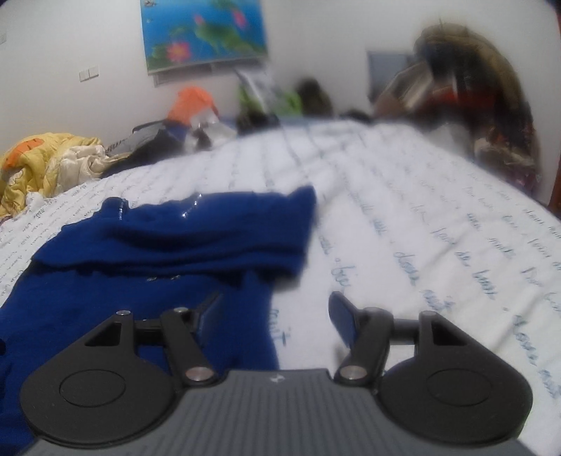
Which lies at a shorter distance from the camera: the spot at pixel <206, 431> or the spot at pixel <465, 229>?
the spot at pixel <206, 431>
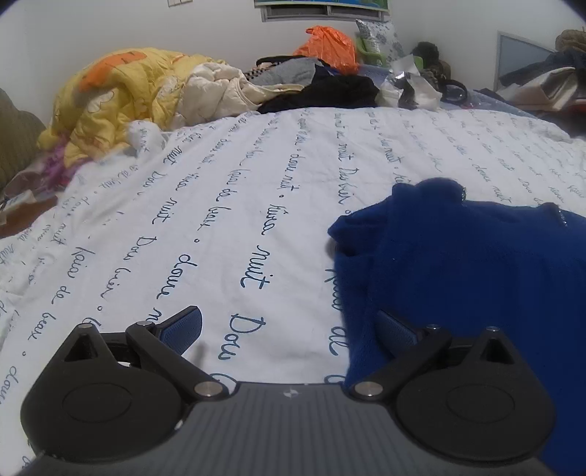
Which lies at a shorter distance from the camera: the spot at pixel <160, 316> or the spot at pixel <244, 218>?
the spot at pixel <160, 316>
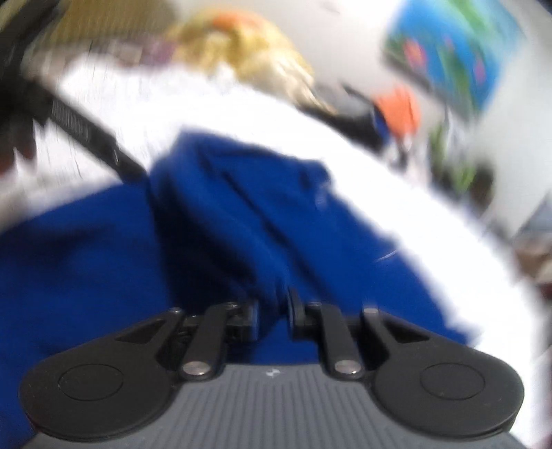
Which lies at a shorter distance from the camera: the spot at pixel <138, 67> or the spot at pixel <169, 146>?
the spot at pixel <169, 146>
